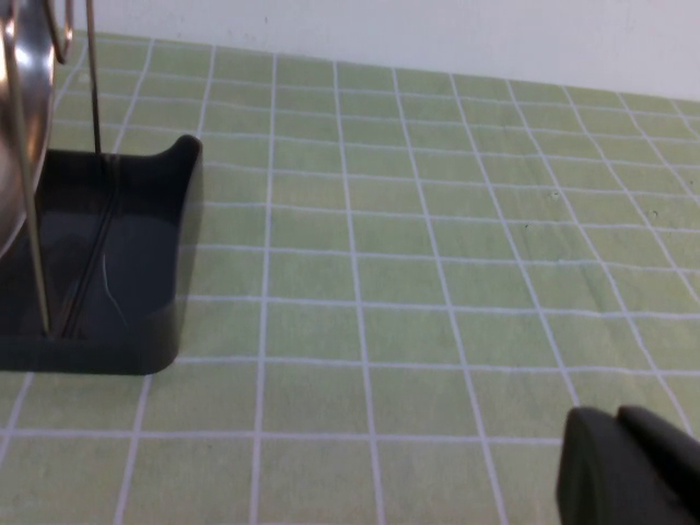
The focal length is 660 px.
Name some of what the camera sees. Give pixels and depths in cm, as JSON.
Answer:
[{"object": "rack", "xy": [121, 263], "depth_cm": 35.7}]

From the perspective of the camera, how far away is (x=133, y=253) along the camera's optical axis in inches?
14.34

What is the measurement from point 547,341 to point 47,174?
0.298m

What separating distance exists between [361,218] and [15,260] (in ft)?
0.647

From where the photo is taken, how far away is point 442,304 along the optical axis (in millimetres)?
372

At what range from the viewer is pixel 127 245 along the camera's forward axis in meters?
0.368

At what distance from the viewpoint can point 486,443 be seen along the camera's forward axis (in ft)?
1.005

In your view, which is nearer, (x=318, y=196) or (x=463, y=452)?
(x=463, y=452)

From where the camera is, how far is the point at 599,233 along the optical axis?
1.470 ft

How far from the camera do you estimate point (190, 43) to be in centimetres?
56.5

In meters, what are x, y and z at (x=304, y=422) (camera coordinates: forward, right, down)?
(0.299, -0.020, 0.066)

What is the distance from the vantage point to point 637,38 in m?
0.592

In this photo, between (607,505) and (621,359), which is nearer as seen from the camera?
(607,505)

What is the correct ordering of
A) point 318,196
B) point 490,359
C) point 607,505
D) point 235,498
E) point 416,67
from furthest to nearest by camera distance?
point 416,67, point 318,196, point 490,359, point 235,498, point 607,505

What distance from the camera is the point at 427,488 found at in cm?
28.4

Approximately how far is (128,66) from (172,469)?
362 mm

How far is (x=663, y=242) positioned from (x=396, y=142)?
0.650 feet

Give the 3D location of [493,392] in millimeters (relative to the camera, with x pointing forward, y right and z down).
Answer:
(330, 72, 57)
